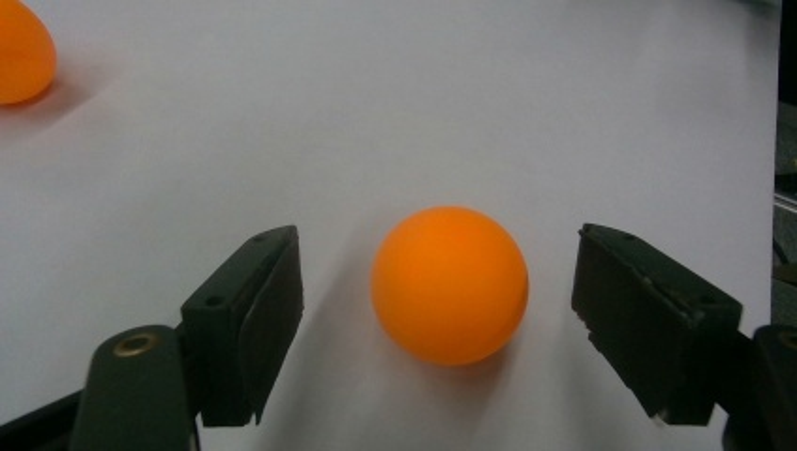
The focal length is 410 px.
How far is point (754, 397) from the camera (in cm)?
5.9
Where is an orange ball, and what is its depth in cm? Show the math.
Location: (450, 277)
Endpoints: (450, 207), (450, 363)
Size in pixels = 363 - 207 = 156 px
Physical size ≈ 3.8 cm
Distance = focal length · physical size / size in pixels = 410 · 3.8 / 156 = 10.0 cm
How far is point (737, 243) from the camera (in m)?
0.150
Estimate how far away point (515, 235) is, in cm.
14.3
